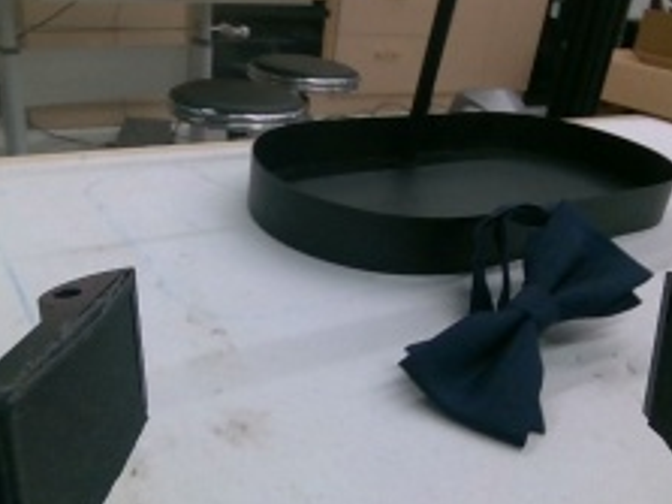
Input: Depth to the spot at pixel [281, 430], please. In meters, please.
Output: around 0.204 m
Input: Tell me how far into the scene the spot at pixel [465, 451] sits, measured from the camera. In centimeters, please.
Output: around 20.5 cm
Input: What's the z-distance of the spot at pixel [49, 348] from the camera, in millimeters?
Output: around 74 mm
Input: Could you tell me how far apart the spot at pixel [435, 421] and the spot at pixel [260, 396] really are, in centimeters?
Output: around 5.9 cm
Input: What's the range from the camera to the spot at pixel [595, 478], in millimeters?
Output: around 199 mm
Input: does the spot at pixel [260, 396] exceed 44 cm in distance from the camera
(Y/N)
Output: N
